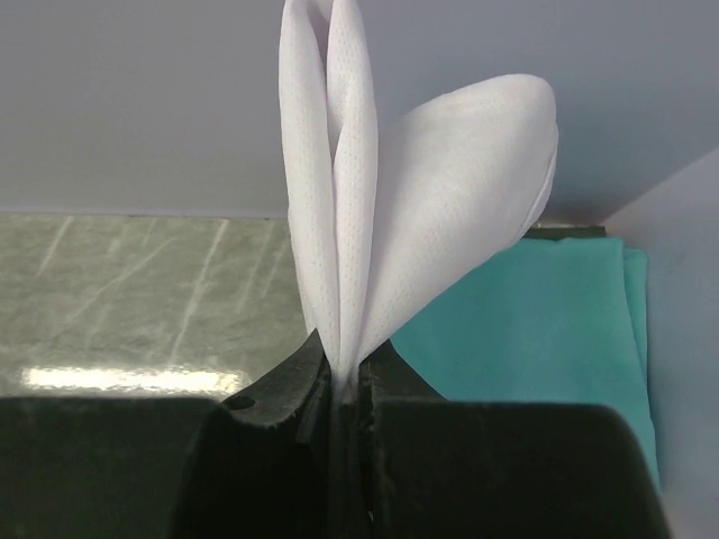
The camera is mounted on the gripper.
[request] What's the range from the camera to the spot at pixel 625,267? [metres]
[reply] 0.355
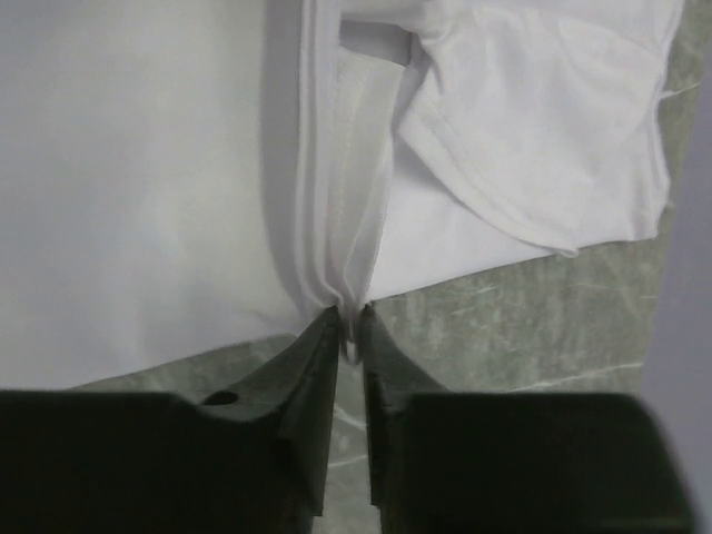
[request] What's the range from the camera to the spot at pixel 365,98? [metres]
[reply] 0.155
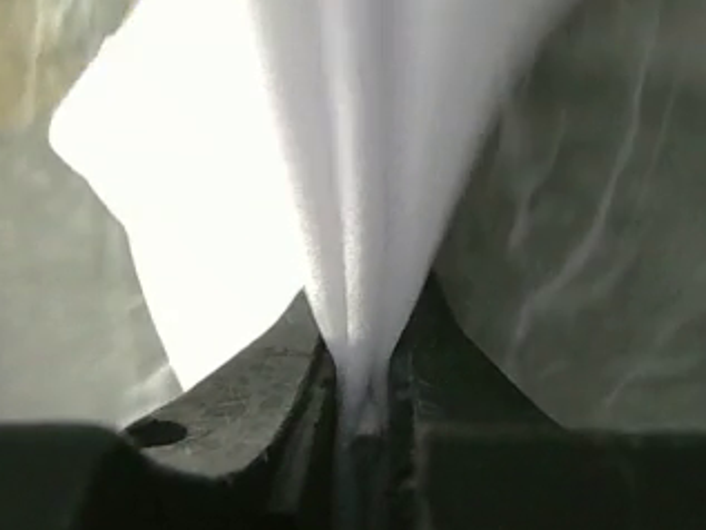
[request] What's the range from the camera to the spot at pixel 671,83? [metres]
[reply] 0.144
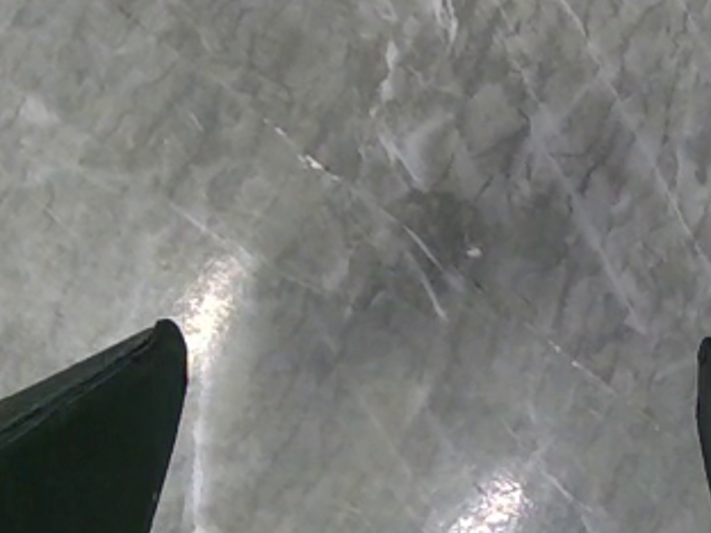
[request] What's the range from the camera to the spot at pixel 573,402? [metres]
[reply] 0.275
